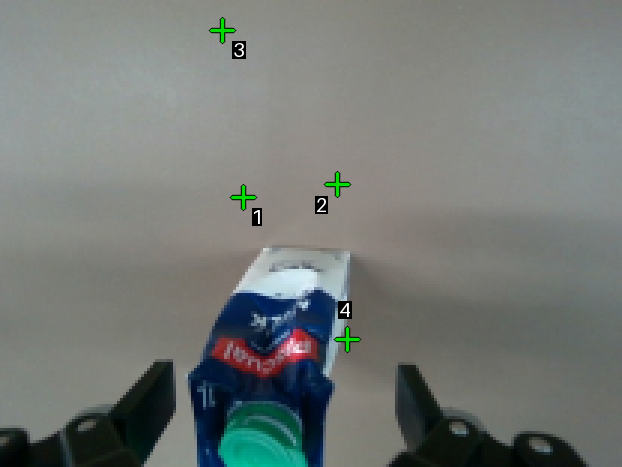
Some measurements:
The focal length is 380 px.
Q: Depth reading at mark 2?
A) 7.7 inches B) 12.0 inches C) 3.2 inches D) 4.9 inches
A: B)
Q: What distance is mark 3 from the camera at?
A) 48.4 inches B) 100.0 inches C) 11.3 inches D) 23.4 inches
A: C)
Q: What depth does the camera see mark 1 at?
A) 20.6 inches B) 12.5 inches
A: B)
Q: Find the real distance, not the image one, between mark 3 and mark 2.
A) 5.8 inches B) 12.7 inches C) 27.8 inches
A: A)
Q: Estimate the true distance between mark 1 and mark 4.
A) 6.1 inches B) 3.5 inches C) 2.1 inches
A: A)
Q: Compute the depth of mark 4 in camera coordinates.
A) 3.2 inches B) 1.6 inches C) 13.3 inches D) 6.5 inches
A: C)
